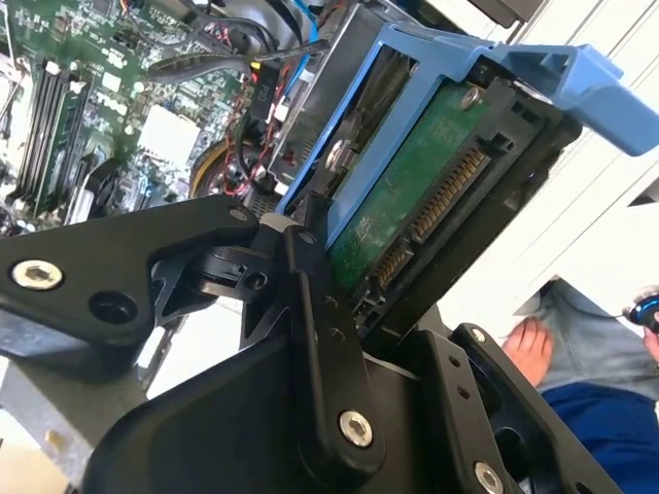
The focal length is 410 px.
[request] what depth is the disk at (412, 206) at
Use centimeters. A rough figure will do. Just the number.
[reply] 10
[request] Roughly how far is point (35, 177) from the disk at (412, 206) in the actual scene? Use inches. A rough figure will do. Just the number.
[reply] 16
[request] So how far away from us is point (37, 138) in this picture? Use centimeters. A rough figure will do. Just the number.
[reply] 36
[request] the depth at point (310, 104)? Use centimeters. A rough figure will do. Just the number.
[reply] 23
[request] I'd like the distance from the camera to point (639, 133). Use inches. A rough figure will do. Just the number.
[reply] 3
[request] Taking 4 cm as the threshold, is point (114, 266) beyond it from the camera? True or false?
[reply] True
